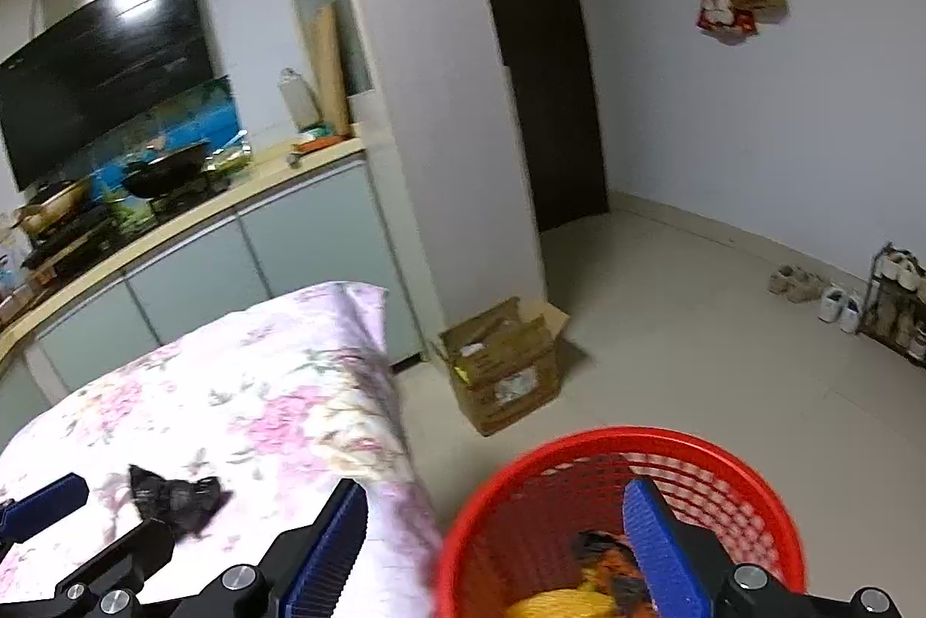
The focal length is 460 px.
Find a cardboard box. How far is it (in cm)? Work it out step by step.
Pixel: (501, 356)
Edge pixels: (488, 310), (536, 407)
Apparent span = sqrt((536 - 488)**2 + (407 - 310)**2) = 108 px
Physical span ~ 29.4 cm
Distance from the camera = focal length * physical span / apparent span = 460 * 29.4 / 108 = 125.2 cm
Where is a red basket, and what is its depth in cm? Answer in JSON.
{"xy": [506, 551], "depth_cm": 30.2}
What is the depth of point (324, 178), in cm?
111.3
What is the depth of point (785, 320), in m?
1.378
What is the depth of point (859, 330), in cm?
124.3
